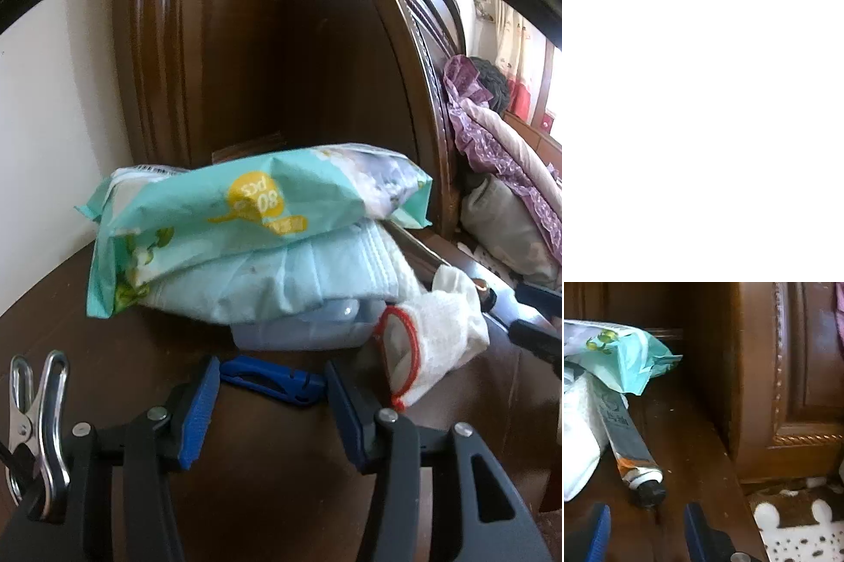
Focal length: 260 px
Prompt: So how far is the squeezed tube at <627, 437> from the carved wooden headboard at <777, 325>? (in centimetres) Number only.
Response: 15.4

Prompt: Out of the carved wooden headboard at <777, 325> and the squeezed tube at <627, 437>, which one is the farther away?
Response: carved wooden headboard

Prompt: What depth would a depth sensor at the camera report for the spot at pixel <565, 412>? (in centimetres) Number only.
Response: 14.4

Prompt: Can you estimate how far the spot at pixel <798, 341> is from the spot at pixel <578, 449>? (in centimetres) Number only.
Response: 20.0

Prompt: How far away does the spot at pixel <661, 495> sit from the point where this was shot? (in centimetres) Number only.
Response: 15.3

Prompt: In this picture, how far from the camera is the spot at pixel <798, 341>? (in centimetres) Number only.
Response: 22.1

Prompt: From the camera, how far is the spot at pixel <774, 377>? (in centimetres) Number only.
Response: 21.9

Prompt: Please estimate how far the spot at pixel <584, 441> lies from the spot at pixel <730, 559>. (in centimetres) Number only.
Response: 10.8

